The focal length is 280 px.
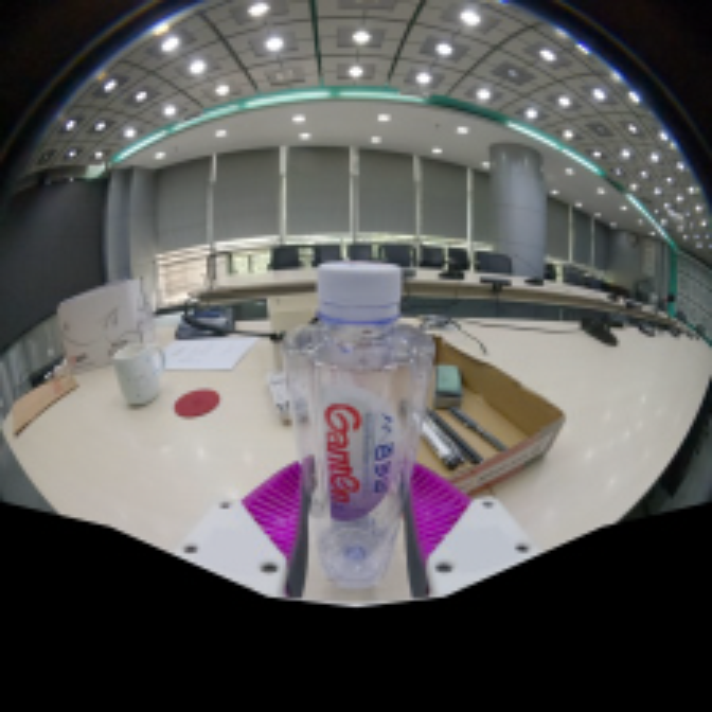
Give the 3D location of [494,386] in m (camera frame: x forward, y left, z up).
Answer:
(0.418, -0.225, -0.052)

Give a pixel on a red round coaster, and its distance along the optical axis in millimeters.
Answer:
(198, 402), 427 millimeters

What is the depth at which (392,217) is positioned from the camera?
5111 mm

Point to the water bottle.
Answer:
(360, 430)

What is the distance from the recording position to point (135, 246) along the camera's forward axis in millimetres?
3234

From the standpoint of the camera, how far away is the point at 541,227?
3.454m

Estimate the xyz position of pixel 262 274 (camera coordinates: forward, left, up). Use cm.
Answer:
(236.5, 87.3, 72.7)

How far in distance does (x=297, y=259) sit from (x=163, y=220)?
116.09 inches

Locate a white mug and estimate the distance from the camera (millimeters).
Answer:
[135, 373], 371 millimeters

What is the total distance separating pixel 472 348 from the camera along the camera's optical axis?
0.672m

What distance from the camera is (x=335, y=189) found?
4.615 meters

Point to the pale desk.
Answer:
[605, 398]

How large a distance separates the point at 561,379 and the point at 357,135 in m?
4.967

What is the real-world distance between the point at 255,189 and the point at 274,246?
1.253 meters

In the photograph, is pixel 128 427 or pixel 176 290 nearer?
pixel 128 427

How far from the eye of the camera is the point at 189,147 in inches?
115.97

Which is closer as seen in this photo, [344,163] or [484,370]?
[484,370]

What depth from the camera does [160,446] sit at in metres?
0.310

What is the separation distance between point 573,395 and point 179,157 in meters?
5.910

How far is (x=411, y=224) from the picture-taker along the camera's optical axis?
5.235 metres

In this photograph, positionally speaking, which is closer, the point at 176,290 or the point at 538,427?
the point at 538,427
